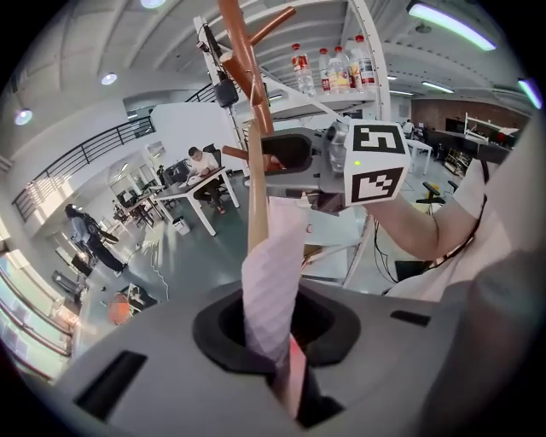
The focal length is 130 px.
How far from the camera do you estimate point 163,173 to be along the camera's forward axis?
2.878m

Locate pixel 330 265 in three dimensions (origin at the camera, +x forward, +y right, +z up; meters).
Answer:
(1.197, 0.599, -0.505)

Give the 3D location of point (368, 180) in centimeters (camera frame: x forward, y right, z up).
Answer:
(10.4, 9.2, 3.4)

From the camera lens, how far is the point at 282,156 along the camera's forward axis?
0.640 ft

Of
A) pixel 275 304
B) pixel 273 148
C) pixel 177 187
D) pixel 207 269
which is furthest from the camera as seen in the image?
pixel 177 187

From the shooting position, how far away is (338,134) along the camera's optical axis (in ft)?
0.394

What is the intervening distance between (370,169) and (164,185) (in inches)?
161.31

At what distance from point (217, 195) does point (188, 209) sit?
46.34 inches

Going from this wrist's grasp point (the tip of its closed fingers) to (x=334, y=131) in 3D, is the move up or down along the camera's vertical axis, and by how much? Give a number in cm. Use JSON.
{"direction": "up", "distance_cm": 15.0}

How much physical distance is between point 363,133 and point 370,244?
1733 mm

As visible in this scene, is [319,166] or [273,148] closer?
[319,166]

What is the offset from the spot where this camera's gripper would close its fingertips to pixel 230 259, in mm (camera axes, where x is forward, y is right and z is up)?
(1332, -490, -463)

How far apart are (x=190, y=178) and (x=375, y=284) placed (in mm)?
2443

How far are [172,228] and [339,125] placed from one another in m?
3.102

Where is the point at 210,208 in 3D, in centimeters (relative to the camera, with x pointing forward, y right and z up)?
(249.8, -125.7, 15.6)

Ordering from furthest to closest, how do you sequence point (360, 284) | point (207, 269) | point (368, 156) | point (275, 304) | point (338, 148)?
point (207, 269) → point (360, 284) → point (338, 148) → point (368, 156) → point (275, 304)

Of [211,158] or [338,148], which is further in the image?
[211,158]

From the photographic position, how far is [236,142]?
20.13 inches

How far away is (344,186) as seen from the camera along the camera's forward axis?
0.129m

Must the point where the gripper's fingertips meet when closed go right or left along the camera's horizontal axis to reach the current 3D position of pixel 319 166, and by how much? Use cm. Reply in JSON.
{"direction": "right", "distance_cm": 4.9}

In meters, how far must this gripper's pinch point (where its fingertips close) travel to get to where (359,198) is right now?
0.118

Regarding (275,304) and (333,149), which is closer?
(275,304)

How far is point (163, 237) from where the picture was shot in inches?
84.47

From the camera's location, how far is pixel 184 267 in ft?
4.826

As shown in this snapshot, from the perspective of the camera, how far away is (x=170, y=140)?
367.7 centimetres

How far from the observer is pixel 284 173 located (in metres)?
0.150

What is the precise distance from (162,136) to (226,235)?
5.271 metres
